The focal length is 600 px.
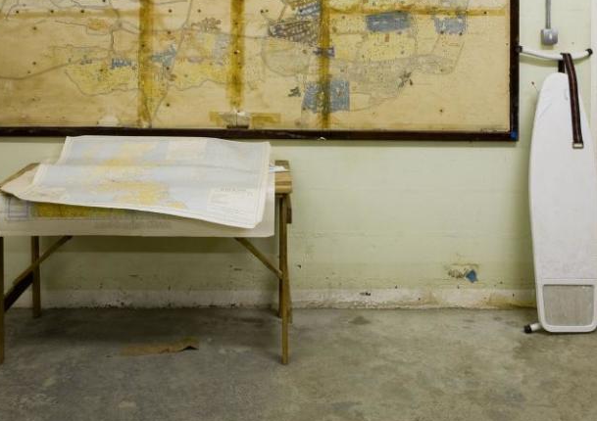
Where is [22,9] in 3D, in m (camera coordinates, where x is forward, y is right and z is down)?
(2.93, -1.33, -0.98)

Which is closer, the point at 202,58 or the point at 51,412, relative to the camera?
the point at 51,412

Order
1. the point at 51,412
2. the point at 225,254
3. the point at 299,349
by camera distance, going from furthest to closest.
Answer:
the point at 225,254, the point at 299,349, the point at 51,412

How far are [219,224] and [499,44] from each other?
5.31ft

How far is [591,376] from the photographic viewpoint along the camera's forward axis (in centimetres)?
223

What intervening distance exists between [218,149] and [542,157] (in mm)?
1490

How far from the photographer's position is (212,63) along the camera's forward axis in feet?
9.43

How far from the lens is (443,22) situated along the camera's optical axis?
9.08 feet

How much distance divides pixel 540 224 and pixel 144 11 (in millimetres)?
2138

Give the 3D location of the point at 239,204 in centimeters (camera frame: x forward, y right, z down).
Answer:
(223, -21, -3)

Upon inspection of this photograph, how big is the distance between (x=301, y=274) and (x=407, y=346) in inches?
27.4

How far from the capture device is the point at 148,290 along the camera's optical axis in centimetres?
308

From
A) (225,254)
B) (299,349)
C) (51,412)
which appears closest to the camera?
(51,412)

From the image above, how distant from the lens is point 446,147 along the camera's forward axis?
288cm

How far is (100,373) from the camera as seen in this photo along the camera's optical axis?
7.81 ft

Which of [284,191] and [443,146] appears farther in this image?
[443,146]

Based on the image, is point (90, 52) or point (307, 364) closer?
point (307, 364)

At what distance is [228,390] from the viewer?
2218 millimetres

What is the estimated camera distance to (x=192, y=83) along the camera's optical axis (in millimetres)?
2895

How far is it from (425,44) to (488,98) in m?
0.40

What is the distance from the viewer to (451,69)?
2.78 m

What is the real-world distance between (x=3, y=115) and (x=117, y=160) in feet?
2.68

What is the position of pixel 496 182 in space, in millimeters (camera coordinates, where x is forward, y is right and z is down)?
(2887, 984, -138)
